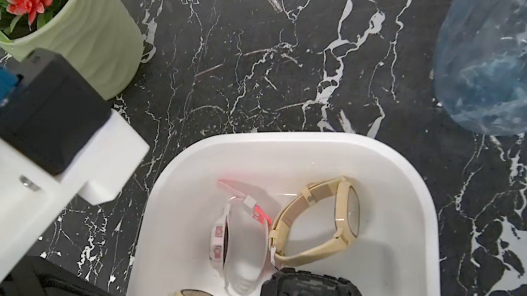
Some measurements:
**Question:** Quick check: width of the beige watch at pixel [339, 189]? Answer in a sentence.
**Answer:** For the beige watch at pixel [339, 189], the width is 6.2 centimetres.

